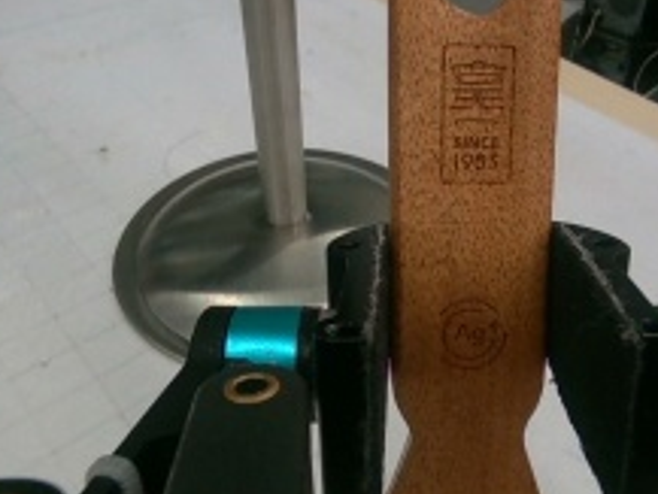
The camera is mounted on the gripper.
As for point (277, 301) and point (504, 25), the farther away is point (277, 301).
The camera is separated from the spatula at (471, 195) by 3.3 inches.
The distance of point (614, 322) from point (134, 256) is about 10.0 inches.
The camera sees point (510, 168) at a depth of 3.2 inches.
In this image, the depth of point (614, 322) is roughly 2.7 inches.
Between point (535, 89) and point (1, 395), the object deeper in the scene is point (1, 395).
